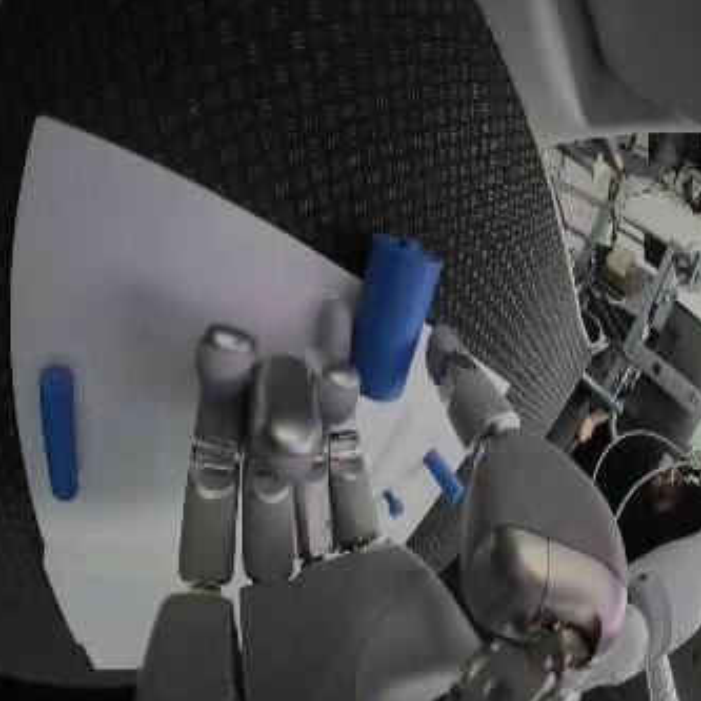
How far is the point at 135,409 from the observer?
108 millimetres

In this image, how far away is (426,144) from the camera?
0.12 metres

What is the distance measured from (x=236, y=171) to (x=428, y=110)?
0.295 feet

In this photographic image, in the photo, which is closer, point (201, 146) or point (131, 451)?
point (201, 146)

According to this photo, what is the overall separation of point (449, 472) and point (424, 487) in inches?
2.59

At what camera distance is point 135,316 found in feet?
0.31

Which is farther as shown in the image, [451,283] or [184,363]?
[451,283]

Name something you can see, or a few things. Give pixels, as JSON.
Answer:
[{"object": "small blue peg", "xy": [57, 432]}, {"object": "blue cylinder", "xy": [390, 312]}]

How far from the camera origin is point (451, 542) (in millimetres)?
505

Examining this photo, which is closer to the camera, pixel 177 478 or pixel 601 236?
pixel 177 478

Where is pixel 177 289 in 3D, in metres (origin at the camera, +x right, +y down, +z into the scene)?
(-0.068, -0.020, 0.100)

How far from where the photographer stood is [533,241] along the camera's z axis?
0.648ft

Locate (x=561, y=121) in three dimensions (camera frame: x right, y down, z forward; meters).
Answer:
(0.167, -0.159, 0.165)

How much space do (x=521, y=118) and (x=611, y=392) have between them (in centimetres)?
114.3

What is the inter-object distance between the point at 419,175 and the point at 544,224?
0.471ft

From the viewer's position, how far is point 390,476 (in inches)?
9.00

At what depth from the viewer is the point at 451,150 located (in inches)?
5.15

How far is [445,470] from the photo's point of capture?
225 millimetres
